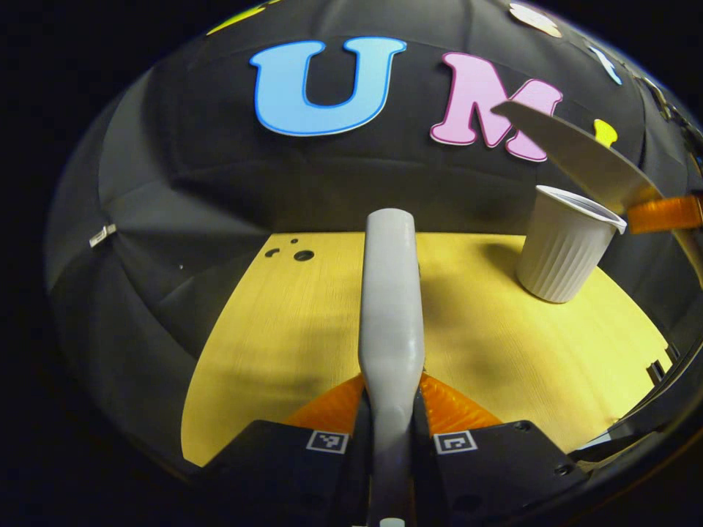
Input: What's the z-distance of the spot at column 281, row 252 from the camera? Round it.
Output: Roughly 61 cm from the viewpoint.
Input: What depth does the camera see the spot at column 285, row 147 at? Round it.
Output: Estimated at 49 cm.
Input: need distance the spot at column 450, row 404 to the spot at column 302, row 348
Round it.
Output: Around 30 cm.
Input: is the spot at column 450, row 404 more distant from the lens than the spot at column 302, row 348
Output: No
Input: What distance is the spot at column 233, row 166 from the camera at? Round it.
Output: Looks like 50 cm.
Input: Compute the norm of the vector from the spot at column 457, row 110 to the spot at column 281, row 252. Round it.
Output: That's roughly 61 cm.
